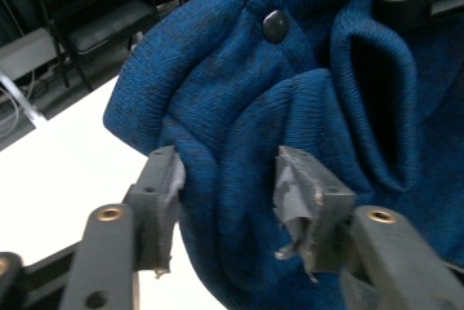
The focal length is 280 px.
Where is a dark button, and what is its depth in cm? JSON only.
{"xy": [277, 23], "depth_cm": 12.9}
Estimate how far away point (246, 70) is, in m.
0.13
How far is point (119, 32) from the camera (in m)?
1.21
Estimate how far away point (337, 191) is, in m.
0.07
